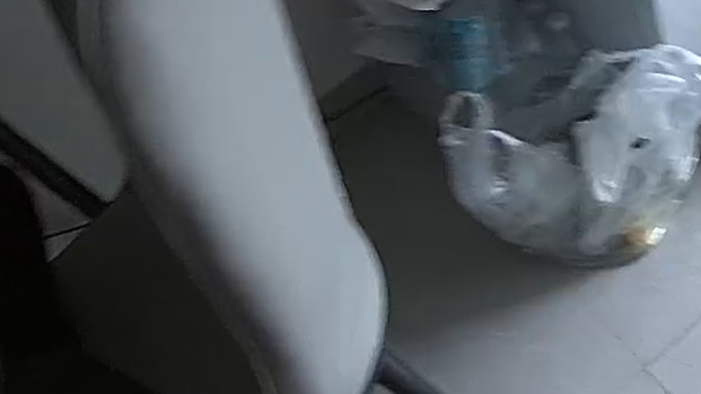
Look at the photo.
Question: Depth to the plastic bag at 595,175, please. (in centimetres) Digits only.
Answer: 81.7

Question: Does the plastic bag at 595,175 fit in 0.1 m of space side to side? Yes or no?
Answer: No

